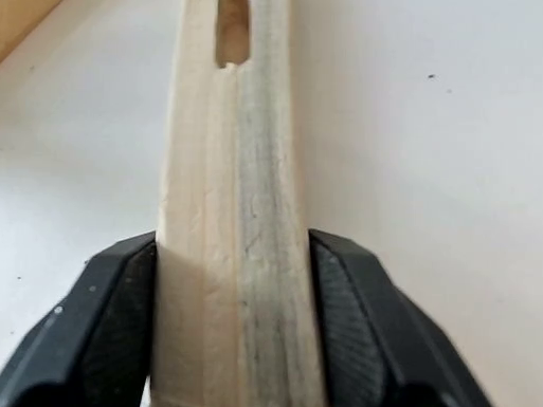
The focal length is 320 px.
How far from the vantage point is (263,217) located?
0.08 m

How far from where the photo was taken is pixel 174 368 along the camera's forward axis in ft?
0.23

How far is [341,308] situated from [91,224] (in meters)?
0.09

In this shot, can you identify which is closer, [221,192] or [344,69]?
[221,192]

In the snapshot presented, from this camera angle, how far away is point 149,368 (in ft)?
0.24

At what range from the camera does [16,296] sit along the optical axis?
96 mm

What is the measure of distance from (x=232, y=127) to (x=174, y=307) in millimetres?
53

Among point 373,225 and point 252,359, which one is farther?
point 373,225

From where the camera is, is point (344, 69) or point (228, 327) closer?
point (228, 327)

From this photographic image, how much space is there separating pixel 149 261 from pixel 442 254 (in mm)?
80

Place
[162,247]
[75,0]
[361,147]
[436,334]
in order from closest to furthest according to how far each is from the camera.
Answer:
[436,334] → [162,247] → [361,147] → [75,0]

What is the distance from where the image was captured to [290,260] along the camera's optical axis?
0.259 feet

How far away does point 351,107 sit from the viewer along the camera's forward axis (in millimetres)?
116

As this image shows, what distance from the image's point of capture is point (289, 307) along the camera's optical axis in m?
0.07

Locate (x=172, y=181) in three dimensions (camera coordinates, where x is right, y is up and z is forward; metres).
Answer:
(-0.028, 0.006, 0.088)

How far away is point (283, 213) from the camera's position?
0.277ft

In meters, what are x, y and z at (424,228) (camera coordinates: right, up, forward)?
(0.045, -0.008, 0.098)

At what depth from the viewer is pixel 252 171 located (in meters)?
0.09

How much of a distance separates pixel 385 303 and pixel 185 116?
0.244 feet

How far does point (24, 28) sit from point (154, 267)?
136 millimetres

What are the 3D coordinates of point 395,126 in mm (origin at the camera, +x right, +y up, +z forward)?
(41, 26, 113)

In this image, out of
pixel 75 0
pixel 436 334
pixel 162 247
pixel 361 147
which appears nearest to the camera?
pixel 436 334

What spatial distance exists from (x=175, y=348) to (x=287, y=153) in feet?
0.19
